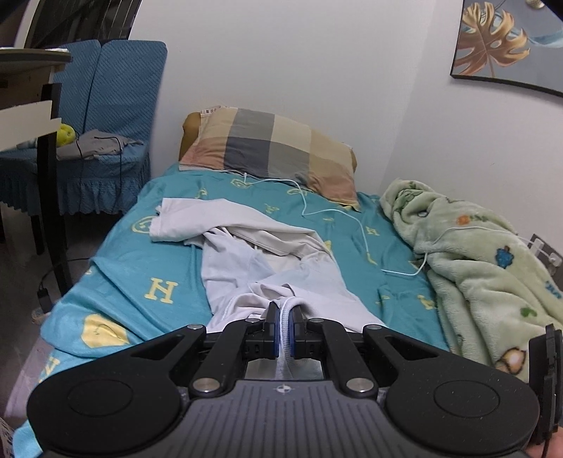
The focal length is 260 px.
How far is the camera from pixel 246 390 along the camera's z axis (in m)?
0.059

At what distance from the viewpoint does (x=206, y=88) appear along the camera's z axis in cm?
104.7

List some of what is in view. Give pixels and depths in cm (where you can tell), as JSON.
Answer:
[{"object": "checked pillow", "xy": [271, 155], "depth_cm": 98.2}, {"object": "green fleece blanket", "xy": [486, 268], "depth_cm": 42.3}, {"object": "crumpled white garment", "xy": [246, 240]}, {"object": "blue-covered chair", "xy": [106, 106], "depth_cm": 89.5}, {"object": "dark table leg", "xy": [53, 176]}, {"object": "white cable", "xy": [350, 216]}]

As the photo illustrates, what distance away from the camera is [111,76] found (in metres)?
0.835

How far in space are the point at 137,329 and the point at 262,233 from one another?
0.280 metres

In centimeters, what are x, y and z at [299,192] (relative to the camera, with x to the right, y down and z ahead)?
(5.1, -19.0, 90.6)

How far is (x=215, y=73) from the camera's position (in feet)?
3.343

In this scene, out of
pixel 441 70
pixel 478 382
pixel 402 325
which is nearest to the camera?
pixel 478 382

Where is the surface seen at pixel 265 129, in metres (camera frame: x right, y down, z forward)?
(-0.077, -0.481, 1.009)

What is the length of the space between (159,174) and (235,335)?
1354 millimetres

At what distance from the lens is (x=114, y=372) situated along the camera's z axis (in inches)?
2.24

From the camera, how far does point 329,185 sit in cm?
102.3

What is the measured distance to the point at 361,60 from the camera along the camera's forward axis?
1088 millimetres

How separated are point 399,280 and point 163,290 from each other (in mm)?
517

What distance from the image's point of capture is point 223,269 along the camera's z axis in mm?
401

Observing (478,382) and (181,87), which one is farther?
(181,87)

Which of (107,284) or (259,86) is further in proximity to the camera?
(259,86)

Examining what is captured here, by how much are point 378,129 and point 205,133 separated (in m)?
0.933
